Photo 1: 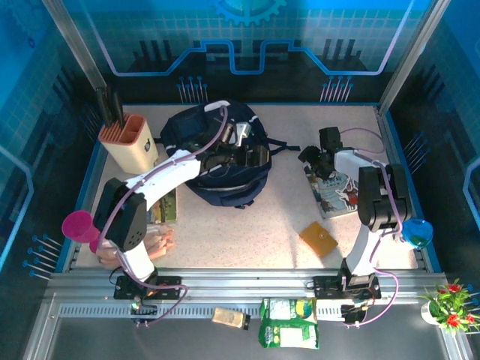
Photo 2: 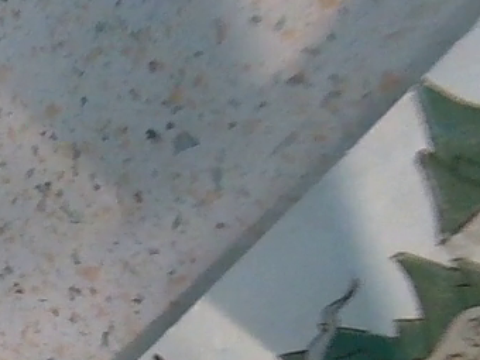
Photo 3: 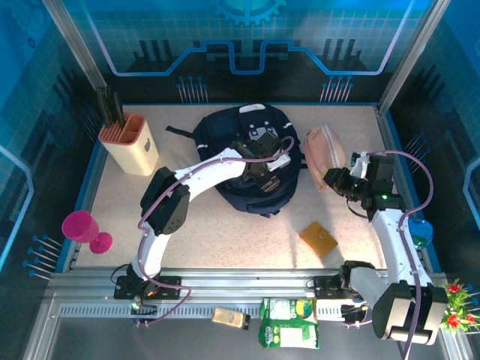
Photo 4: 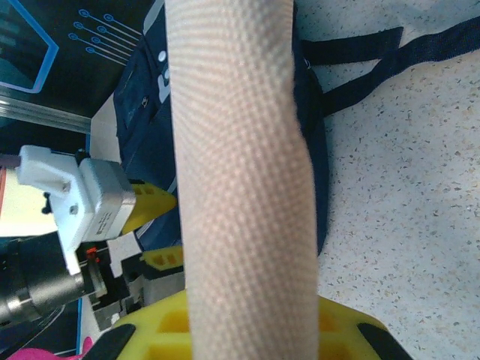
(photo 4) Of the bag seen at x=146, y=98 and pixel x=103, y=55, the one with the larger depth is pixel x=103, y=55.
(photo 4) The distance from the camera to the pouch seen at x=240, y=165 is fifty-one millimetres.
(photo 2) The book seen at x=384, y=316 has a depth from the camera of ninety-nine millimetres.
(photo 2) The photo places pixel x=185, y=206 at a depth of one hundred eleven millimetres.
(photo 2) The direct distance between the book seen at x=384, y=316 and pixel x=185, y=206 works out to forty-three millimetres.
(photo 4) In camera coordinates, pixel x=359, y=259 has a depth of two hundred forty-one millimetres.
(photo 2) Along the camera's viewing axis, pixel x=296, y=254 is one hundred four millimetres out.
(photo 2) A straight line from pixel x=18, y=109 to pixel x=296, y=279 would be seventy-two millimetres long.
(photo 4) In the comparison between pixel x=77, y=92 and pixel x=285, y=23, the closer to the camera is pixel x=285, y=23.
